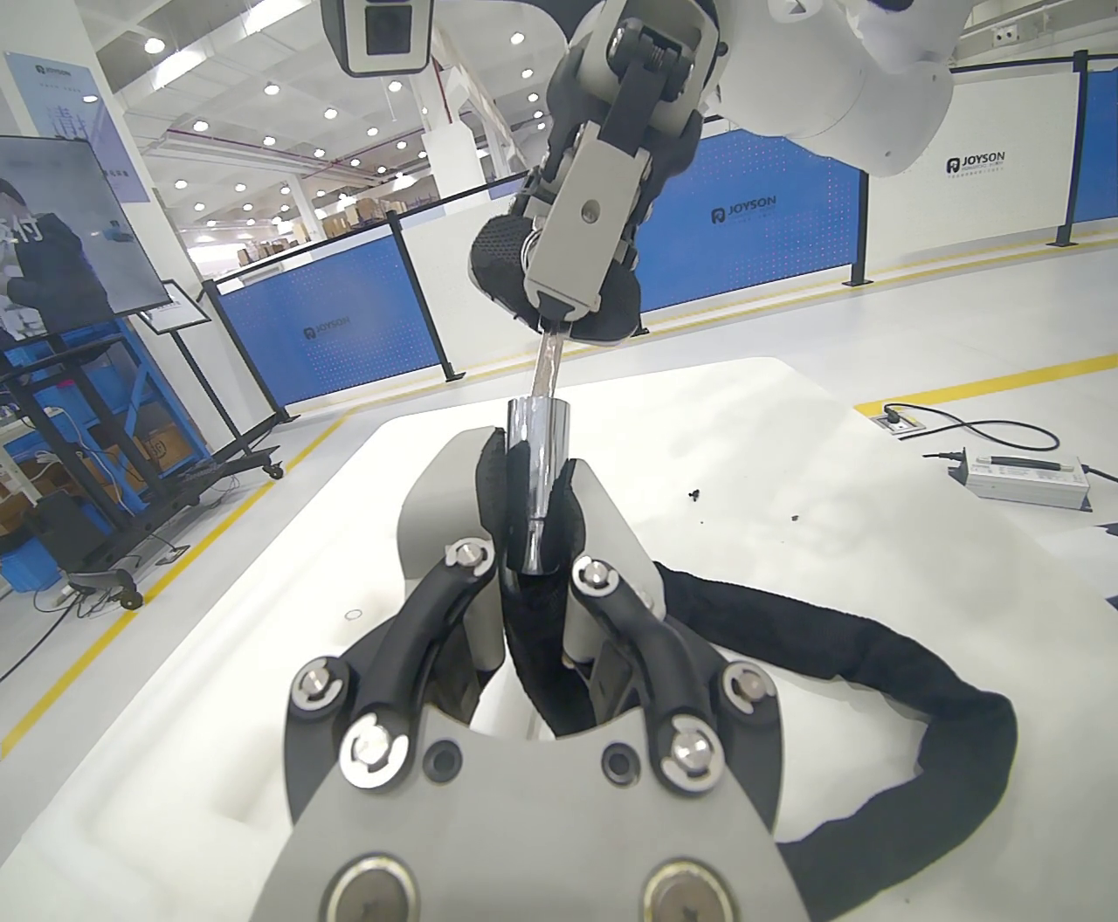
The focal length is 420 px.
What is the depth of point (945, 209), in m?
2.537
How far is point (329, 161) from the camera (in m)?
4.821
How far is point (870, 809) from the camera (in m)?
0.133
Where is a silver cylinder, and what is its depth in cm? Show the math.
Position in the image: (537, 421)
Edge pixels: (533, 575), (538, 396)
Size in pixels = sqrt((538 - 533)^2 + (575 - 396)^2) = 179 px
Physical size ≈ 5.0 cm
Distance = focal length * physical size / size in pixels = 420 * 5.0 / 179 = 11.7 cm
